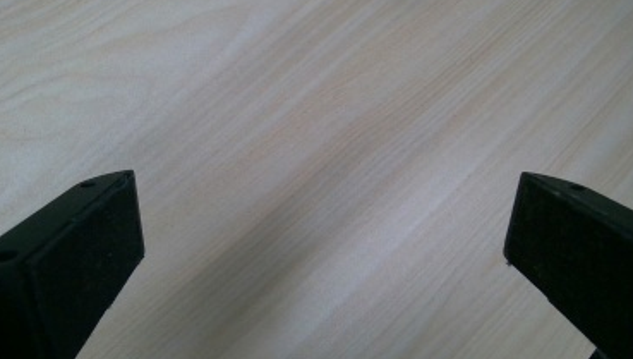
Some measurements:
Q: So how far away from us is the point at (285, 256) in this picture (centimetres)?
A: I'd say 15.9 centimetres.
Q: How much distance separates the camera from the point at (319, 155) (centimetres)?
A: Roughly 17.2 centimetres from the viewpoint.
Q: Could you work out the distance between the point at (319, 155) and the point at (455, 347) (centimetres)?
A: Just about 10.7 centimetres.
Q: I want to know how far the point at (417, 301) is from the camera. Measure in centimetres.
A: Approximately 17.1 centimetres.
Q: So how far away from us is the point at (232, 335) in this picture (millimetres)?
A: 148 millimetres from the camera.
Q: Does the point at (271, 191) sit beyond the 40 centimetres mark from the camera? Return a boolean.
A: False
